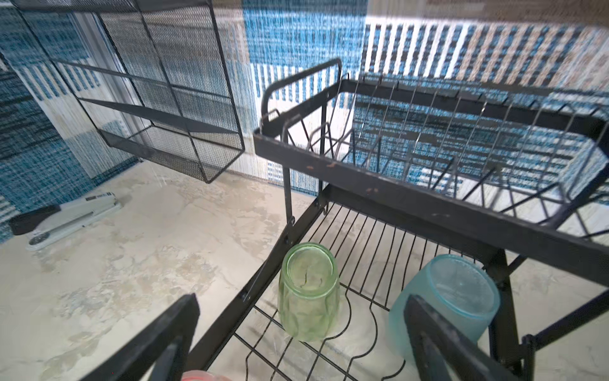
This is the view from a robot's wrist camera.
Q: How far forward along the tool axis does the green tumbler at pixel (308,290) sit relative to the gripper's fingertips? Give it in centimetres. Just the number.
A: 9.6
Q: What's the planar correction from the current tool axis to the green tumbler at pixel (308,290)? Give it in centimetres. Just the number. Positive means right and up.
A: (0.7, -10.3)
